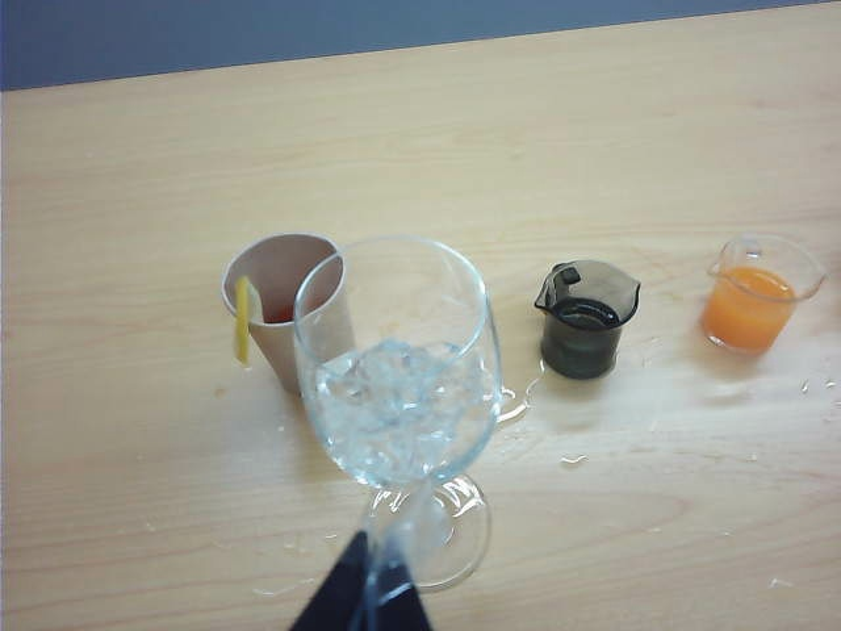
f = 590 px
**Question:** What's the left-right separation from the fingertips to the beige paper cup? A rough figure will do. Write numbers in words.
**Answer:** four inches left

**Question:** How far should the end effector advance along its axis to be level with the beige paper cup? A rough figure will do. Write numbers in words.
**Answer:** eleven inches

